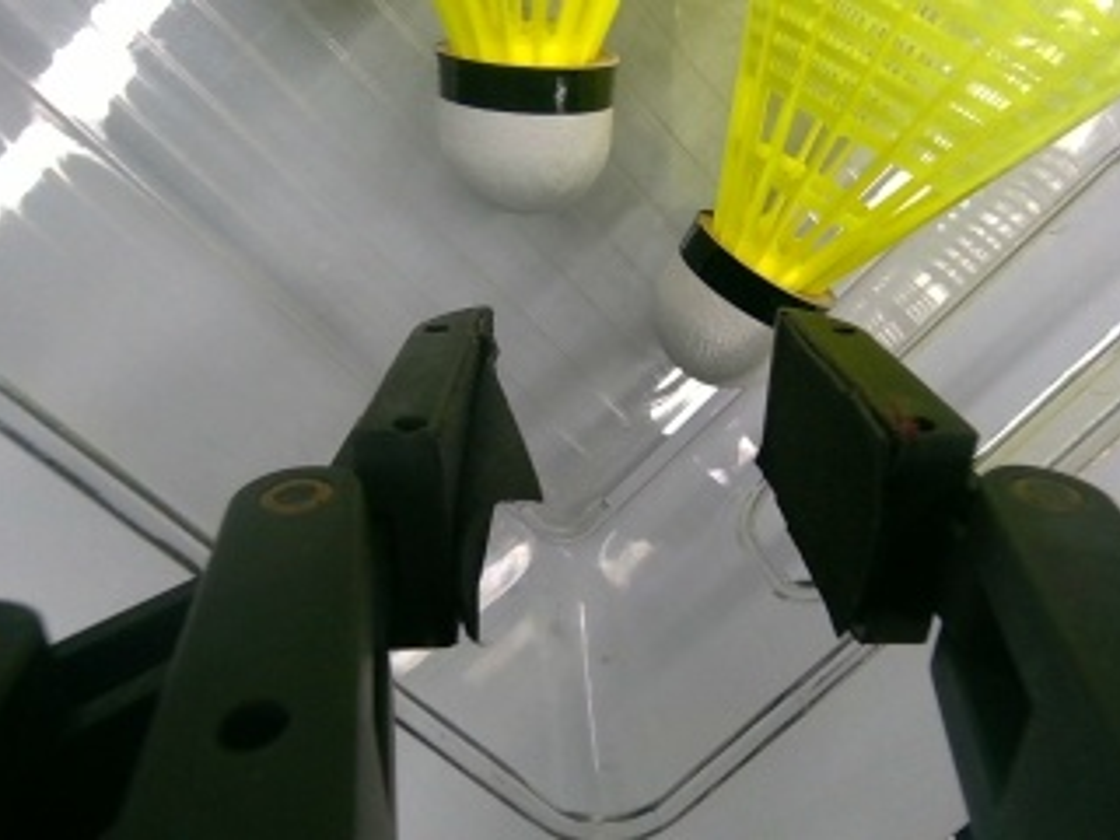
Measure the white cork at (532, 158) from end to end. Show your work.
Physical span ≈ 2.3 cm
Opposite edges: (446, 153), (603, 163)
Apparent span = √((603 − 446)² + (163 − 153)²) = 157 px
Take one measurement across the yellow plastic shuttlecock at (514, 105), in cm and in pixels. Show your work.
Physical span ≈ 2.4 cm
Opposite edges: (439, 105), (610, 105)
Apparent span = 610 − 439 = 171 px
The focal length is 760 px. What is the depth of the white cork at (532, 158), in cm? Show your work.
Distance from the camera = focal length × physical span ÷ apparent span = 760 × 2.3 ÷ 157 = 11.1 cm
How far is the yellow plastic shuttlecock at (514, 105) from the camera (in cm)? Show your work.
Distance from the camera = focal length × physical span ÷ apparent span = 760 × 2.4 ÷ 171 = 10.7 cm
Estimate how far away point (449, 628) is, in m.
0.081
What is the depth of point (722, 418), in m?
0.154
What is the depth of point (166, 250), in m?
0.134
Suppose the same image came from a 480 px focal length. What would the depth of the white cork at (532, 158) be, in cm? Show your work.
Distance from the camera = focal length × physical span ÷ apparent span = 480 × 2.3 ÷ 157 = 7.0 cm
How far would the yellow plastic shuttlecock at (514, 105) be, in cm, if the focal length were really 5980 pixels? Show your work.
Distance from the camera = focal length × physical span ÷ apparent span = 5980 × 2.4 ÷ 171 = 83.9 cm
